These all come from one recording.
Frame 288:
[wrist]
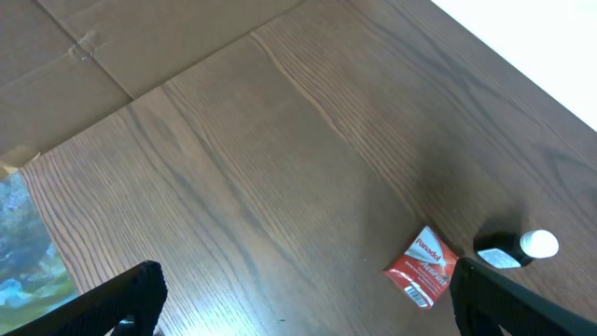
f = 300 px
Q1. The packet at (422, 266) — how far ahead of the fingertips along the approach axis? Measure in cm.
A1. 23.1 centimeters or so.

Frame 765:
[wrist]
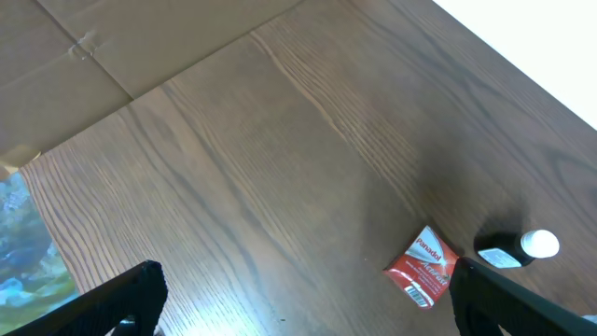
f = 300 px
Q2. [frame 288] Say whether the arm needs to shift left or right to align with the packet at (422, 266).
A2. Looks like right.

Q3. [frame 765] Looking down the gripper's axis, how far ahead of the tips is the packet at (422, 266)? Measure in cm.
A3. 23.1 centimeters more.

